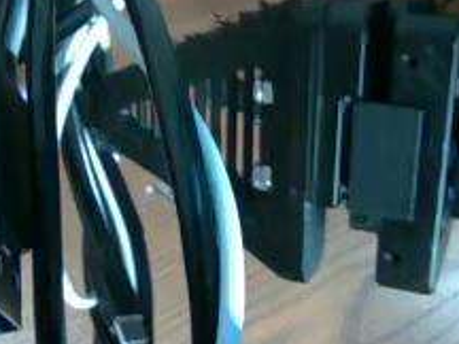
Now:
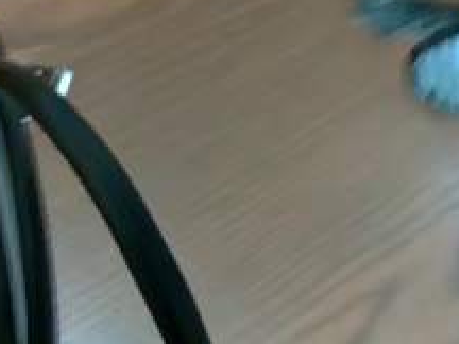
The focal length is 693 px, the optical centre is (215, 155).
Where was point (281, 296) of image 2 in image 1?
[166, 342]
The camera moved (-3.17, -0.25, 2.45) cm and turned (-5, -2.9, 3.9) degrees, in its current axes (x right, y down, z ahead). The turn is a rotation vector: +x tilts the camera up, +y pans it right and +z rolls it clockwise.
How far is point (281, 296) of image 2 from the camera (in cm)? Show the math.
Match in image 1: (166, 342)
Lens distortion: small
Without the rotation = (166, 342) rotated by (5, 2.9, -3.9) degrees = (212, 280)
Parallax in x = 212 − 281 = -69 px
Pixels from centre = 212 − 215 = -3 px
Depth = (focal length × move right − pixels from centre × move ahead) / parallax = (693 × (-3.17) − (-3) × 2.45) / (-69) = (-2196.81 − (-7.35)) / (-69) = -2189.46 / (-69) = 31.7 cm
